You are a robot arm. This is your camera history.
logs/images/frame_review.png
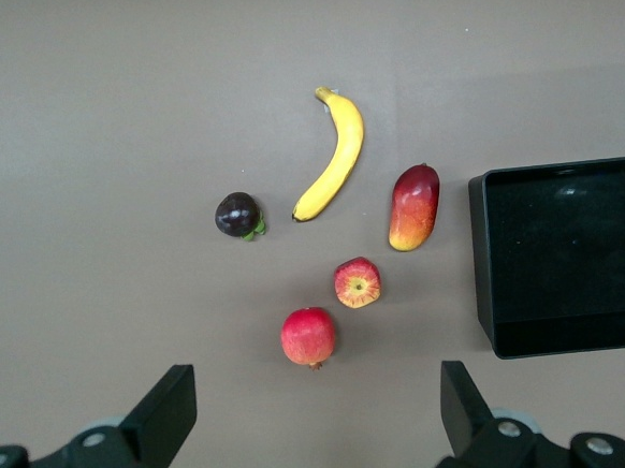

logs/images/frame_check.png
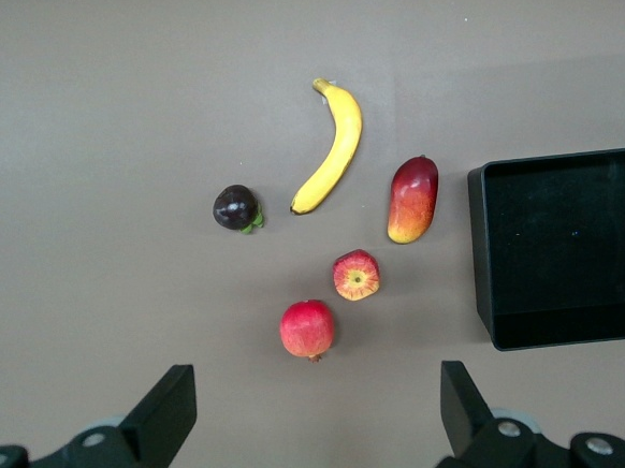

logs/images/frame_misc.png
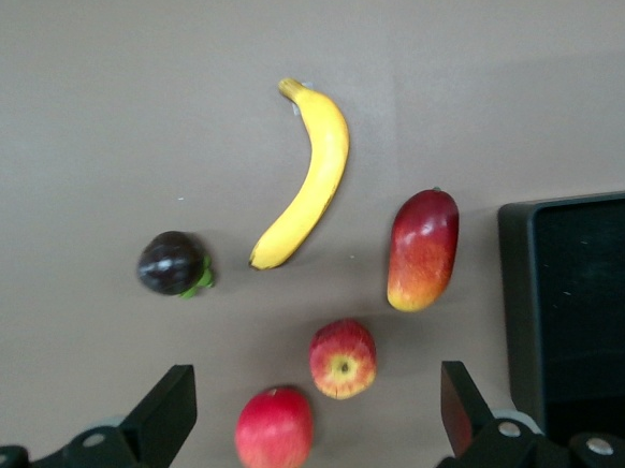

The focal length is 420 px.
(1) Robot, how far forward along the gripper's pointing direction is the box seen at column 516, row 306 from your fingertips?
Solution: ~0.228 m.
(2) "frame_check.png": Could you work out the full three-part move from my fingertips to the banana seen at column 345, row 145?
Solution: Right 0.007 m, up 0.121 m, forward 0.412 m.
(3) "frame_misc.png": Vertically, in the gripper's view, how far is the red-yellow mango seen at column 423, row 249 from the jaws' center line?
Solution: Up 0.012 m.
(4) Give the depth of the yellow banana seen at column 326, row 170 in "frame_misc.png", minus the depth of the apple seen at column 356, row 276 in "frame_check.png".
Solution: -0.170 m.
